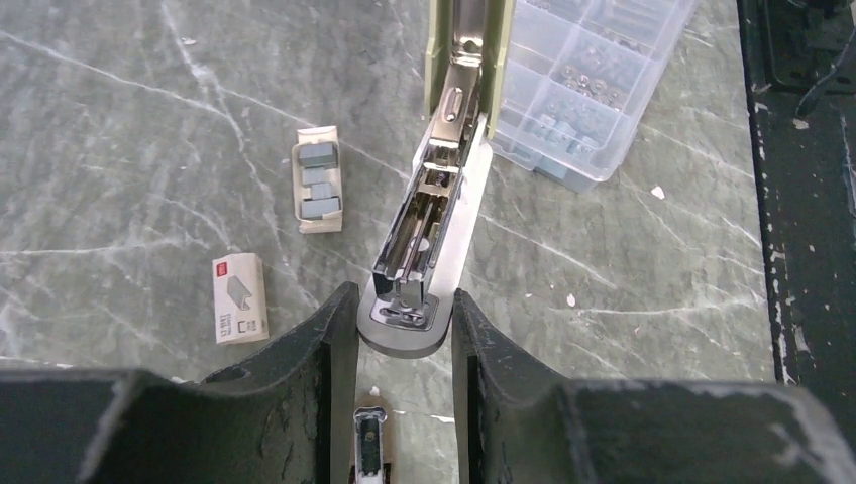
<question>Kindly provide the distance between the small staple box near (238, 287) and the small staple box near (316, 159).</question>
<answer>~0.103m.</answer>
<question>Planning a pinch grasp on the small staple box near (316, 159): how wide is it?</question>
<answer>~0.034m.</answer>
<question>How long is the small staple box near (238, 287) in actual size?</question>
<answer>~0.056m.</answer>
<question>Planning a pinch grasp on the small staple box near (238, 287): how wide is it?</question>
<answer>~0.030m.</answer>
